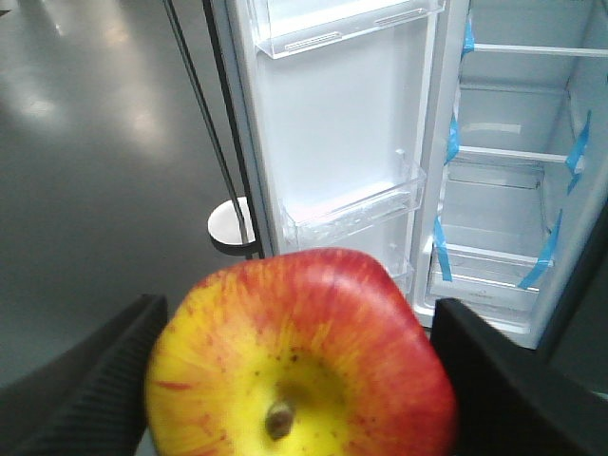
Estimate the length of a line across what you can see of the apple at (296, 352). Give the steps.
Actual size ≈ 5.6 cm
Opposite edges: (152, 352), (433, 352)
Apparent size = 433 - 152 = 281 px
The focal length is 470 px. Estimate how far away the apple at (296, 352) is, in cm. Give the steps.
Depth = focal length · actual size / apparent size = 470 · 5.6 / 281 = 9.4 cm
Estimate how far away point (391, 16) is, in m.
0.664
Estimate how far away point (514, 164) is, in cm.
149.2
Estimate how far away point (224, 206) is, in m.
1.991
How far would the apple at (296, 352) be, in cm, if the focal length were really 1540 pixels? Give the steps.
Depth = focal length · actual size / apparent size = 1540 · 5.6 / 281 = 30.7 cm
